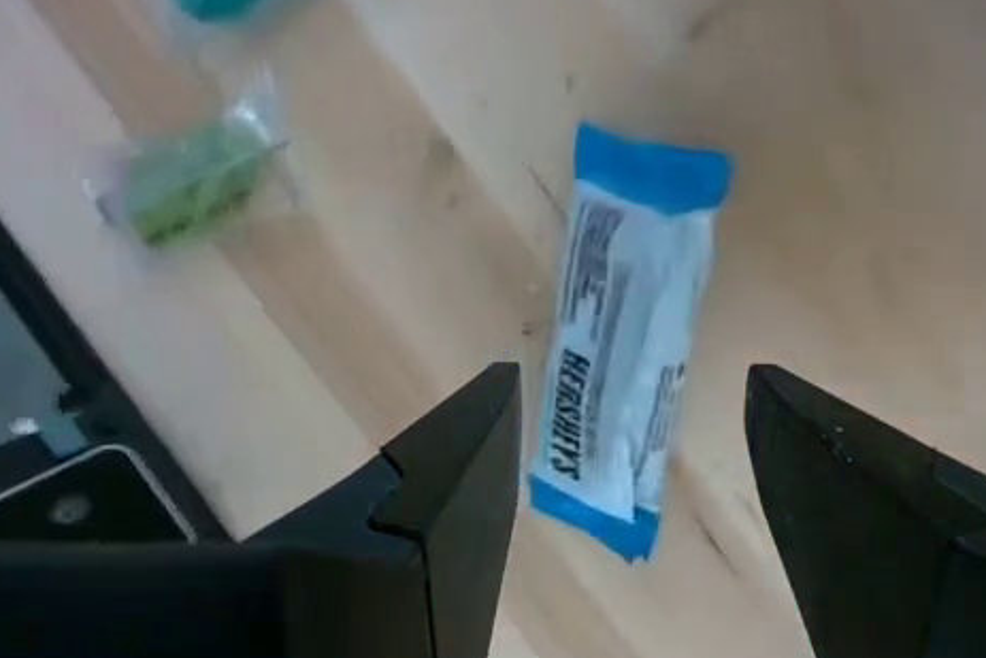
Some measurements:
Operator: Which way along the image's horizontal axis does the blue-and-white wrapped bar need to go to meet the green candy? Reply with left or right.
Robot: left
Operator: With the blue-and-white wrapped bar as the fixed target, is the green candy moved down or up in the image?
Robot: down
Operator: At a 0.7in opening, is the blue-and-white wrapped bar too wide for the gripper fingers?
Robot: Yep.
